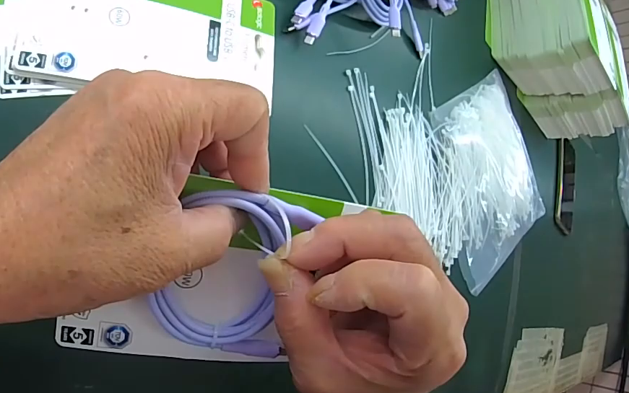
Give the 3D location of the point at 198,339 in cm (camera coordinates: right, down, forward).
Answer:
(-5.6, 7.2, 20.7)

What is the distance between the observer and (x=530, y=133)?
63.1 cm

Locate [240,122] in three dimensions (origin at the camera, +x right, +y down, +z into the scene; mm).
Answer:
(-26, -27, 159)

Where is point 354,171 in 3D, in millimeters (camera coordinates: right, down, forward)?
(35, -21, 379)

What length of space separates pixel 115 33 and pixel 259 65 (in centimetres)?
10.8

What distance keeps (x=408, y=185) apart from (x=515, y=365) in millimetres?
364

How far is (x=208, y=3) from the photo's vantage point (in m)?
0.295

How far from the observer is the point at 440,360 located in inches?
6.63

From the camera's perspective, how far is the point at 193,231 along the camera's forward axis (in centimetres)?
15.9

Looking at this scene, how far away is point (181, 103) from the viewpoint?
13.8cm

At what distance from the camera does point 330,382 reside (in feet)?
0.618

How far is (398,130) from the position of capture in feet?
1.349

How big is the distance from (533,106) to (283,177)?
481mm

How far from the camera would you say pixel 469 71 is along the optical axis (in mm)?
518

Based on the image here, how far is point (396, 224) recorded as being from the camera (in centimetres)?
18.0
